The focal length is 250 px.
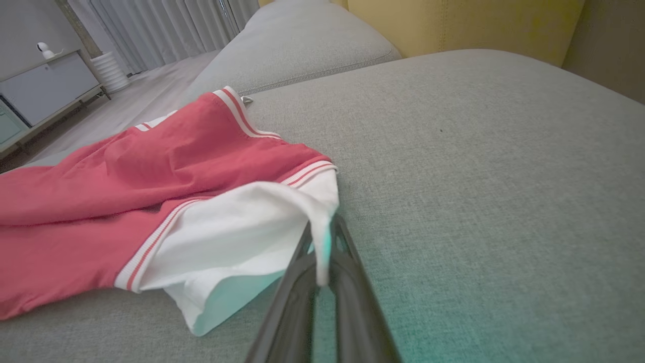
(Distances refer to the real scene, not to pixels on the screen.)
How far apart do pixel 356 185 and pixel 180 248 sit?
4.50 inches

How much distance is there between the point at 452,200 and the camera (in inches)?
6.04

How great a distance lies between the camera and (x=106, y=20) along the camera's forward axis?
2.813 m

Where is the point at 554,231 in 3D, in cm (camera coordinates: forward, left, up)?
(13.0, -12.5, -1.6)

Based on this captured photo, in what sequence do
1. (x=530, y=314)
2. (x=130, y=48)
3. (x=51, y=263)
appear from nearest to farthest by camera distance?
(x=530, y=314)
(x=51, y=263)
(x=130, y=48)

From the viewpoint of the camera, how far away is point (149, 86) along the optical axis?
2434 mm

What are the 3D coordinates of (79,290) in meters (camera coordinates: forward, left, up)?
(0.143, 0.146, -0.053)

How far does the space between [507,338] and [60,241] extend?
0.276 m

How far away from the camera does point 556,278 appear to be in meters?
0.115

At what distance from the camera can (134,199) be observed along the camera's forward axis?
0.177 meters

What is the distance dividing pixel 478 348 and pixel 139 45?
4.281m

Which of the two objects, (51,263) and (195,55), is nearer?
(51,263)

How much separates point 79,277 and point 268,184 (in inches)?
5.40

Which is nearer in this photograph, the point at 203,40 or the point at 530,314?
the point at 530,314

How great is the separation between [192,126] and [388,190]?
0.501 ft

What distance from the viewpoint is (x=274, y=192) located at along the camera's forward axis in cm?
11.4

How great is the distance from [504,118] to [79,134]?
2588 mm

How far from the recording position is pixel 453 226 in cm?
14.2

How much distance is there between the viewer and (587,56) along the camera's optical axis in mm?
454

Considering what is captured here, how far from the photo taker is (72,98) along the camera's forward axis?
2019 millimetres

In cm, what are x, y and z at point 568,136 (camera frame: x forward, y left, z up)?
(17.7, -18.2, 4.9)

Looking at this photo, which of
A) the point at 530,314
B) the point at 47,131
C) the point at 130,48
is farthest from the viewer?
the point at 130,48

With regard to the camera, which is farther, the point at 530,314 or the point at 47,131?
the point at 47,131
